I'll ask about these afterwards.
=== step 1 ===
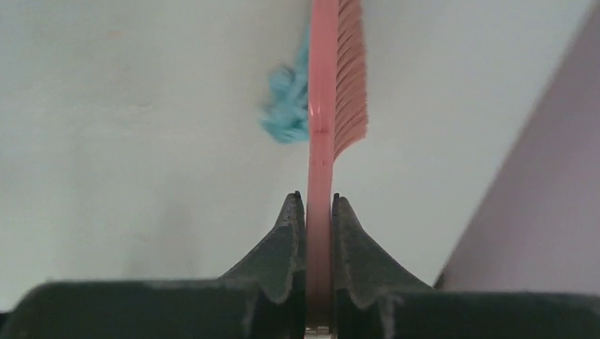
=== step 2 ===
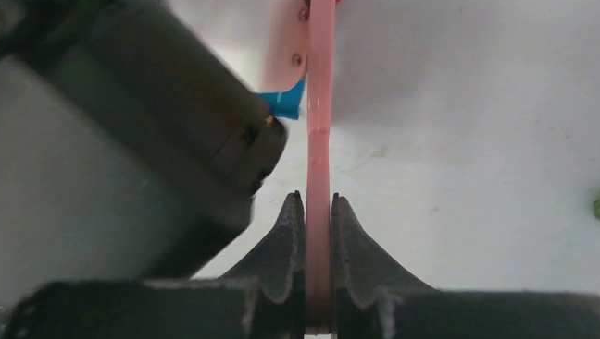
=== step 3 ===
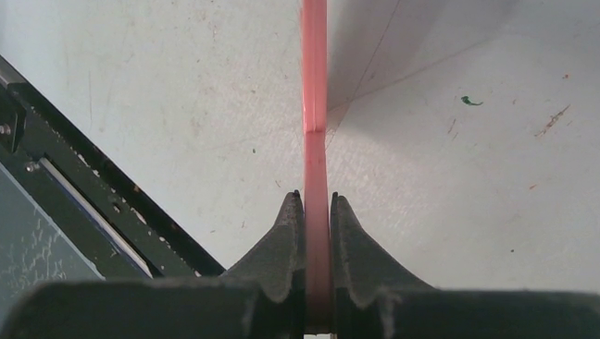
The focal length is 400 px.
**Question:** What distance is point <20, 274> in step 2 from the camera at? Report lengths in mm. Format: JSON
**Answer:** {"result_mm": 67}

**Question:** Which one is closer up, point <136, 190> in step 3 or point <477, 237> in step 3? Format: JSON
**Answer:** {"result": "point <477, 237> in step 3"}

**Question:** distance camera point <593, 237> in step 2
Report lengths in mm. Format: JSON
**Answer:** {"result_mm": 339}

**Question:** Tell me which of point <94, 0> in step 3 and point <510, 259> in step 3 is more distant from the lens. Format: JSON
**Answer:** {"result": "point <94, 0> in step 3"}

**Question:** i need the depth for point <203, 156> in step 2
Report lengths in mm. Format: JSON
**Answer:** {"result_mm": 79}

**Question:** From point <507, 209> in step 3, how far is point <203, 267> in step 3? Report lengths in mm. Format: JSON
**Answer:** {"result_mm": 285}

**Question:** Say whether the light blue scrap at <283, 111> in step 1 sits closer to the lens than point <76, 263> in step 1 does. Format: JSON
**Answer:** {"result": true}

